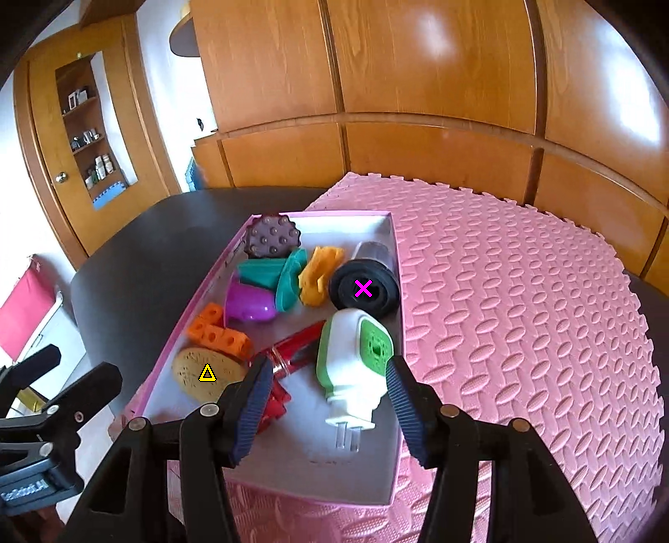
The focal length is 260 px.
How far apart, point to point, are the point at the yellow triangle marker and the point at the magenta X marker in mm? Around 137mm, point to point.
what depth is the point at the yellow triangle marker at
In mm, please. It's about 164mm away.
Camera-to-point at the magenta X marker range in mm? Looks like 205mm.
